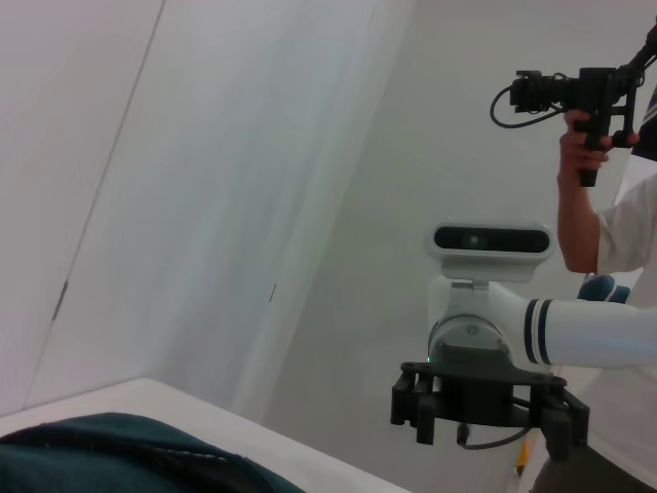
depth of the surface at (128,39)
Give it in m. 0.62 m
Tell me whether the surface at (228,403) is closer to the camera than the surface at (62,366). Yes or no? No
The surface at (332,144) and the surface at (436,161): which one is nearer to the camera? The surface at (332,144)
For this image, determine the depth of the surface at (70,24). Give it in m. 0.54 m
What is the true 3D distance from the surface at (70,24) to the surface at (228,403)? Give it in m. 1.03 m
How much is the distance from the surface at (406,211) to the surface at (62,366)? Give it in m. 1.17 m
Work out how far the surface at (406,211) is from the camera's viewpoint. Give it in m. 1.74 m
